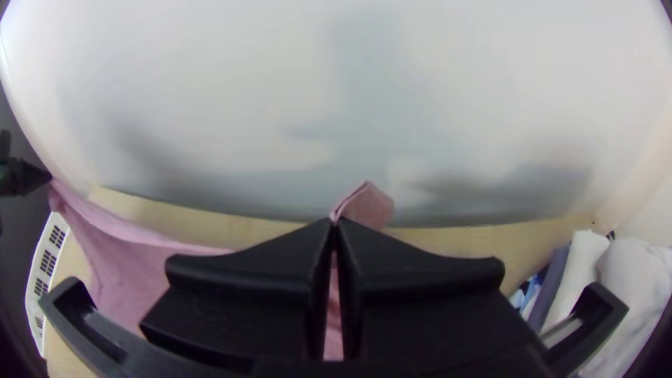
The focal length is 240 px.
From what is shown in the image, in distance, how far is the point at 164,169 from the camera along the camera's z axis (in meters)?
0.341

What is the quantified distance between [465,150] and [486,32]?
0.474ft

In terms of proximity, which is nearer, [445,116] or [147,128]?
[445,116]

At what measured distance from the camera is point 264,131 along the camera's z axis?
0.879 ft

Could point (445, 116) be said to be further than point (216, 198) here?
No

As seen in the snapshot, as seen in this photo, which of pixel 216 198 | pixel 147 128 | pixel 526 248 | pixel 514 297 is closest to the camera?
pixel 514 297

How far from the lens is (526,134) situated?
0.763ft

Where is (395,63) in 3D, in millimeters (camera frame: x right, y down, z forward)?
(52, -87, 199)

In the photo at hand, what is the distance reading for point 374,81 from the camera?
0.214m

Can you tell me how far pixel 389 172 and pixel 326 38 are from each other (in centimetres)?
17.8

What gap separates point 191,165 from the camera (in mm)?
324

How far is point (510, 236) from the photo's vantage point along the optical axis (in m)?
0.258

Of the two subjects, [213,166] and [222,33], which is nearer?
[222,33]

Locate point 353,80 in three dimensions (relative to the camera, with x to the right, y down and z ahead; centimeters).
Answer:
(1.5, -7.4, 21.6)

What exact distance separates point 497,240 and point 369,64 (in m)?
0.276

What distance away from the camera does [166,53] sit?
19.5 cm

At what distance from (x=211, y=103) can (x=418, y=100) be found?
0.741 feet

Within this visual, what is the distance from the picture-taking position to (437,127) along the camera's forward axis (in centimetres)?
24.4

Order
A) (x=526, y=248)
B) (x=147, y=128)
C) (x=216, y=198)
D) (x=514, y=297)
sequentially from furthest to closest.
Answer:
(x=216, y=198), (x=147, y=128), (x=526, y=248), (x=514, y=297)

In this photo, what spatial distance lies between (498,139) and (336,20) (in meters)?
0.227

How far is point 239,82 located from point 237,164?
0.127 meters

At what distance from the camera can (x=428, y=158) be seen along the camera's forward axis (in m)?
0.277

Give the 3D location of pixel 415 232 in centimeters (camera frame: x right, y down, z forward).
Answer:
(10.2, 9.4, 29.1)
